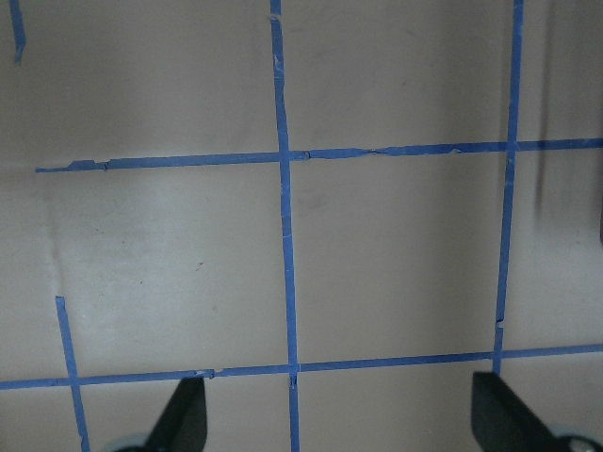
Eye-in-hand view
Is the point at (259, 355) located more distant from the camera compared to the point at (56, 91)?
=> yes
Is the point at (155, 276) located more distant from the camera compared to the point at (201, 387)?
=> yes
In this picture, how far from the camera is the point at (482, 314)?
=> 19.6 inches
